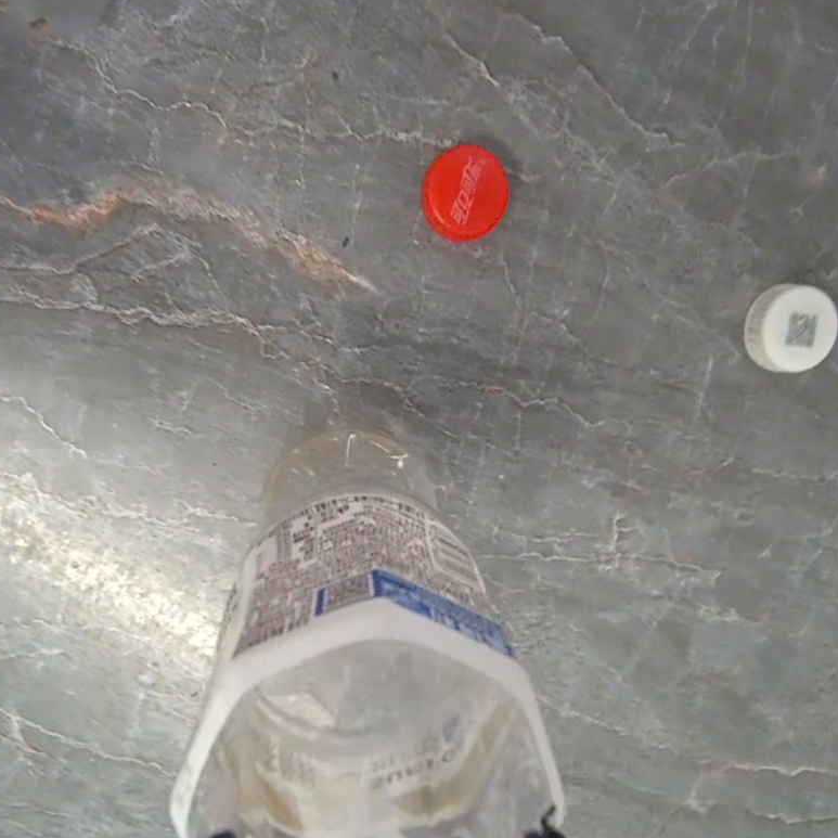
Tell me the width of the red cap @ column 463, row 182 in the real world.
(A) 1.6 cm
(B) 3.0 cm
(B)
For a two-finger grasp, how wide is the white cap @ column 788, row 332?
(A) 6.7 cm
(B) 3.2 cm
(B)
